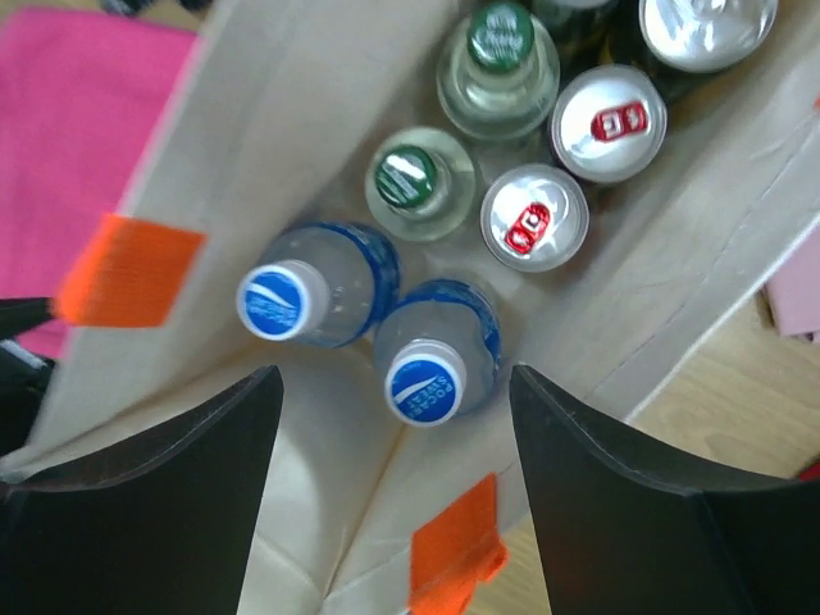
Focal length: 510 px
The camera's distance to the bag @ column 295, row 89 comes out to 7in.
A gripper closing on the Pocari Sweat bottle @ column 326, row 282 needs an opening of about 2in.
